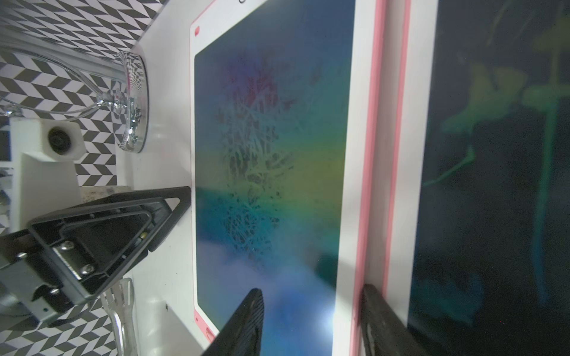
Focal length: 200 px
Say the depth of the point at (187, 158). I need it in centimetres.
22.0 cm
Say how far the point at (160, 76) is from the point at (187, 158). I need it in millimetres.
141 mm
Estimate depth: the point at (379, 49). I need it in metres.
0.079 m
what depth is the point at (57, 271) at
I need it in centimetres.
15.2 cm
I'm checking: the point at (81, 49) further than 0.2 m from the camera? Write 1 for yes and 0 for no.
1
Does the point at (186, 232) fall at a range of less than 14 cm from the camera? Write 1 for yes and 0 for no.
0
